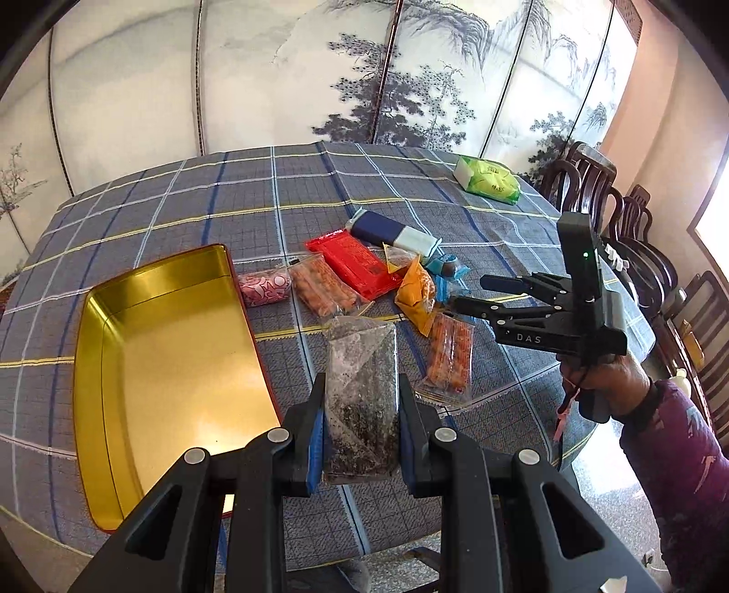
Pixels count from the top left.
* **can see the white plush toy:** nope
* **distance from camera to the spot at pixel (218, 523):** 0.052 m
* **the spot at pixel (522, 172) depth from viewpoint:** 1.025 m
